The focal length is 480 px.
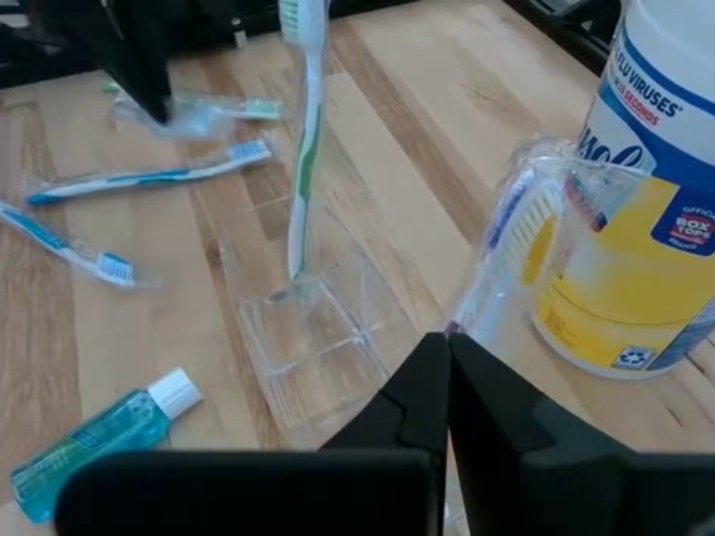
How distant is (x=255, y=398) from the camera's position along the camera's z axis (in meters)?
0.28

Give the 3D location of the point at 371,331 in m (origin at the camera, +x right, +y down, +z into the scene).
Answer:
(0.010, 0.040, 0.306)

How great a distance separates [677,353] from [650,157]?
0.13 m

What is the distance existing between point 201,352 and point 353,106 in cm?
26.4

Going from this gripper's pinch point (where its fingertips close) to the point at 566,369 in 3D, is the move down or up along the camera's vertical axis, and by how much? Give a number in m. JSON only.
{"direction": "down", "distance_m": 0.042}

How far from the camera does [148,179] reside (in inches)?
15.43

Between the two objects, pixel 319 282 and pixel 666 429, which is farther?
pixel 319 282

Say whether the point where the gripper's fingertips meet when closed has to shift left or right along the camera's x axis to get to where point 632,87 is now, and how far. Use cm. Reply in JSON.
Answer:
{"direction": "right", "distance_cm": 7.9}

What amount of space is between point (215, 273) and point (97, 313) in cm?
7.6

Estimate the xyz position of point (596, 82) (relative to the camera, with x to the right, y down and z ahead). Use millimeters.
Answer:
(236, -183, 457)

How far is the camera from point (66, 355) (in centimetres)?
30.9

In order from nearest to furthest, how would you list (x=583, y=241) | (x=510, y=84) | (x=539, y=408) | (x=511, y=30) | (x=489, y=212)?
(x=539, y=408), (x=583, y=241), (x=489, y=212), (x=510, y=84), (x=511, y=30)

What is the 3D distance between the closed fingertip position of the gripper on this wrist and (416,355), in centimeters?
1.9

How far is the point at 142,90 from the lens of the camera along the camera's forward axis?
0.28 metres

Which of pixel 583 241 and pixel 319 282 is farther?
pixel 319 282

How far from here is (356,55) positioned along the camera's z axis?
0.50 m

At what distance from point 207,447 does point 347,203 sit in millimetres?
196

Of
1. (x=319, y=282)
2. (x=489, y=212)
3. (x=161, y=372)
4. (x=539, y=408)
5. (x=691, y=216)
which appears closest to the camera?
(x=539, y=408)

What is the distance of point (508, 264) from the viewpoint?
145 mm

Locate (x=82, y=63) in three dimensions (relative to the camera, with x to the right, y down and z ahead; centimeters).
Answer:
(-26.6, -19.9, 49.5)

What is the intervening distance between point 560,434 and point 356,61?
49.3 cm

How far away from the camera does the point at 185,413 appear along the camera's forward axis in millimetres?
282

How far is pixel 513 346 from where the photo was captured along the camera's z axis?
0.963 feet

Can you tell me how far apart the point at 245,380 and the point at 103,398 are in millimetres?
80

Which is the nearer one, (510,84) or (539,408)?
(539,408)

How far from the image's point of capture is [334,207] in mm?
372

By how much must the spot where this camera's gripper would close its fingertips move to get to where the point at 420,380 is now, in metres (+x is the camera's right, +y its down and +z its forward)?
(-0.010, -0.001, -0.029)
